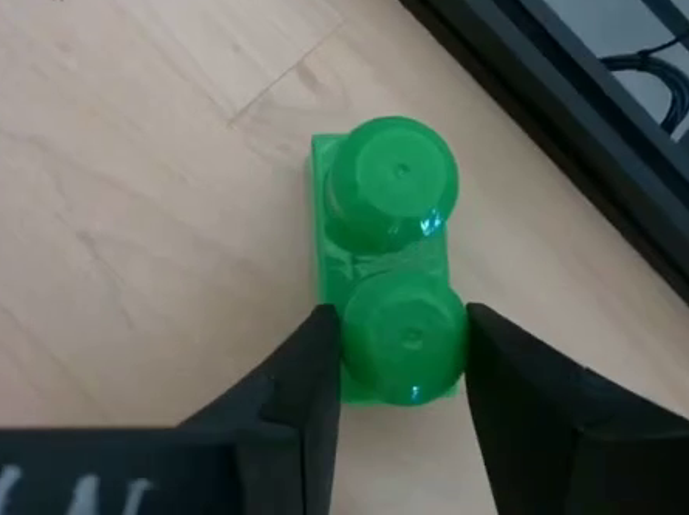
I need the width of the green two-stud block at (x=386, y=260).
1.1 inches.
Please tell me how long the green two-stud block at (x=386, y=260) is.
2.1 inches.
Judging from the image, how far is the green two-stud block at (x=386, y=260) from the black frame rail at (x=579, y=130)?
2.5 inches.
